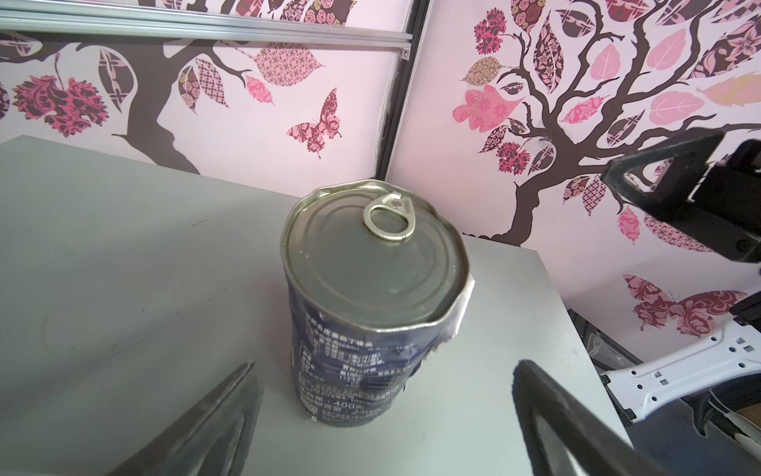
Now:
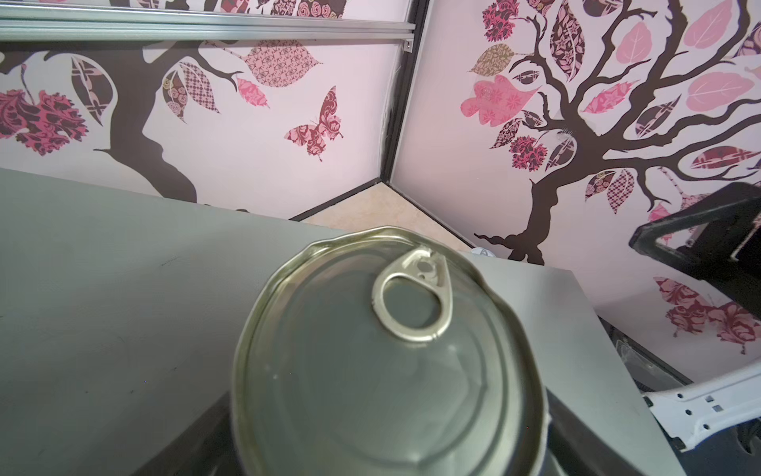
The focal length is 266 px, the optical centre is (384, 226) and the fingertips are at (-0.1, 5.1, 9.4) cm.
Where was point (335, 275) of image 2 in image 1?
[337, 207]
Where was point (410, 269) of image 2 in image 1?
[387, 204]
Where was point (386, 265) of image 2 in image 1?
[370, 201]
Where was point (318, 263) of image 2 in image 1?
[323, 201]
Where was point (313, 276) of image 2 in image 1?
[322, 207]
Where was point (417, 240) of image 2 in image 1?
[391, 190]
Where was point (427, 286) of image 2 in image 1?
[399, 213]
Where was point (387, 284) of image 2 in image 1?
[372, 211]
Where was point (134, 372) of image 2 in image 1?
[179, 297]
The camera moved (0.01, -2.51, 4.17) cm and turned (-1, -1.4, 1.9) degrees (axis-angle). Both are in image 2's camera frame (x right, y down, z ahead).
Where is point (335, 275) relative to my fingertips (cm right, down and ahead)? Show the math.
Same point in image 1: (337, 207)
Lens distortion: small
Corrected for the turn = (337, 207) rotated by (1, 1.4, -1.9) degrees = (343, 204)
Disparity in y = 204 - 275 = -71 px
Pixels from centre = 204 - 226 = -22 px
Depth = (focal length * move down - pixels from centre * move ahead) / disparity = (266 * (-2.51) - (-22) * 4.17) / (-71) = (-667.66 - (-91.74)) / (-71) = -575.92 / (-71) = 8.1 cm
Right of the camera = (x - centre x) * depth / focal length = (335 - 384) * 8.1 / 266 = -1.5 cm
Down from the camera = (y - centre y) * depth / focal length = (275 - 226) * 8.1 / 266 = 1.5 cm
From the fingertips = (right, down, depth) - fingertips = (-1.5, 1.5, 8.1) - (-0.1, 5.1, 9.4) = (-1.4, -3.6, -1.3) cm
Between the fingers? no
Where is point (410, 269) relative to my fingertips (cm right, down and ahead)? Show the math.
Same point in image 1: (387, 204)
Lens distortion: small
Corrected for the turn = (387, 204) rotated by (1, 1.4, -1.9) degrees = (393, 199)
Disparity in y = 199 - 269 = -70 px
Pixels from centre = 199 - 226 = -27 px
Depth = (focal length * move down - pixels from centre * move ahead) / disparity = (266 * (-2.51) - (-27) * 4.17) / (-70) = (-667.66 - (-112.59)) / (-70) = -555.07 / (-70) = 7.9 cm
Right of the camera = (x - centre x) * depth / focal length = (410 - 384) * 7.9 / 266 = 0.8 cm
Down from the camera = (y - centre y) * depth / focal length = (269 - 226) * 7.9 / 266 = 1.3 cm
From the fingertips = (right, down, depth) - fingertips = (0.8, 1.3, 7.9) - (-0.1, 5.1, 9.4) = (0.9, -3.8, -1.5) cm
Between the fingers? no
